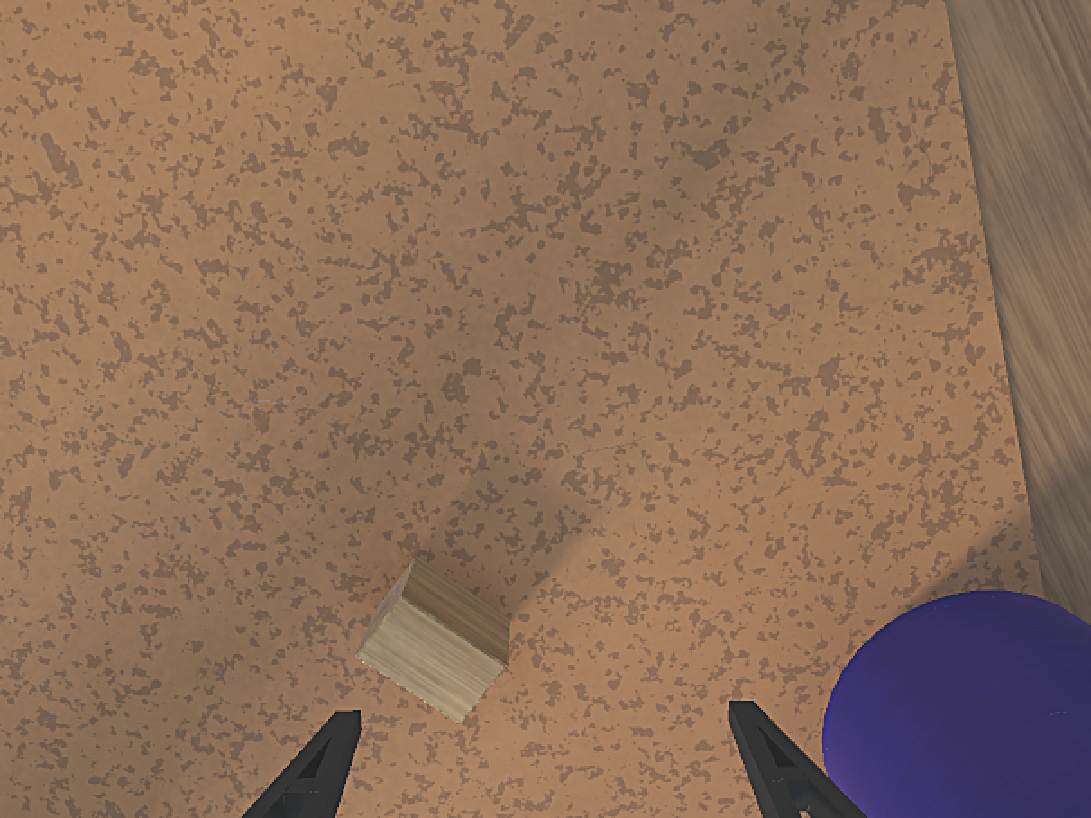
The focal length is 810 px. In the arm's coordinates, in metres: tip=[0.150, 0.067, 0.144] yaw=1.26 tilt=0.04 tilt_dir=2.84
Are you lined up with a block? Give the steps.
Block: pixel (437, 640)
Spot straight below the gripper: (541, 573)
Error right in the image ≈ -0.026 m
Error up in the image ≈ -0.005 m
Image right, in the arm's axes = (cos(yaw), sin(yaw)) = (cos(1.26), sin(1.26)) = (0.306, 0.952)
Image up, in the arm's axes = (-sin(yaw), cos(yaw)) = (-0.952, 0.306)
Move = error right × image right + error up × image up = -0.026 × (0.306, 0.952) + (-0.005) × (-0.952, 0.306) = (-0.003, -0.026) m
Goal = tip + move = (0.150, 0.067) + (-0.003, -0.026) = (0.147, 0.041) m
Distance to move = √((-0.003)² + (-0.026)²) = 0.026 m
Lined up (within 0.02 m)? 0.026 ≥ 0.02, so no
